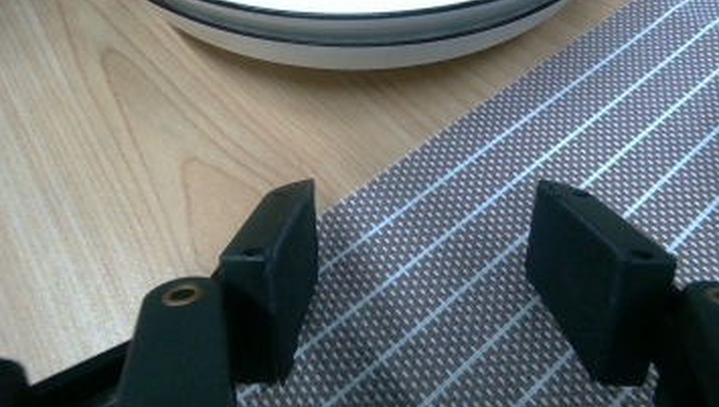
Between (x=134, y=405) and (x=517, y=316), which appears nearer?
(x=134, y=405)

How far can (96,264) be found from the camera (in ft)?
0.372

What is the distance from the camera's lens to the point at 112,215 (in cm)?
12.0

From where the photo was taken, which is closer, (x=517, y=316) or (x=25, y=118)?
(x=517, y=316)

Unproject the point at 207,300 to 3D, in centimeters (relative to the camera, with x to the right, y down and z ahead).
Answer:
(-2.1, 1.3, 6.1)

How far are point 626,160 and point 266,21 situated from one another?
102mm

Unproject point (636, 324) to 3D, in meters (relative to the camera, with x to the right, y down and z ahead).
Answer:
(0.043, 0.019, 0.066)

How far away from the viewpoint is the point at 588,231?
7.2cm

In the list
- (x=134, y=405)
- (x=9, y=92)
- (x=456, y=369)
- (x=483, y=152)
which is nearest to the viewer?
(x=134, y=405)

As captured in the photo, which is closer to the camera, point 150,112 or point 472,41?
point 472,41

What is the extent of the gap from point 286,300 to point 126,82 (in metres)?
0.110

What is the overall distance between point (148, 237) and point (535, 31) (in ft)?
0.450

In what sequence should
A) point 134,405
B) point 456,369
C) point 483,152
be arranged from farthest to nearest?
point 483,152 > point 456,369 > point 134,405

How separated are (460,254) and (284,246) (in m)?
0.053

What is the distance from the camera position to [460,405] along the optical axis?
92 millimetres

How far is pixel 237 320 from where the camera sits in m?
0.068

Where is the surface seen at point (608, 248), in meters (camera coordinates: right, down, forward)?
(0.039, 0.007, 0.067)

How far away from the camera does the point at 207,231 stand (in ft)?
0.381

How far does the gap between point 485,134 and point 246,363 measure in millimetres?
90

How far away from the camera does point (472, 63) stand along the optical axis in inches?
5.54

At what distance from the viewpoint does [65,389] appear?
0.060 m

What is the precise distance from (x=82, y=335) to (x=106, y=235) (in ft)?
0.083

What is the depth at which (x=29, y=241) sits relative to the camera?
11.8 centimetres
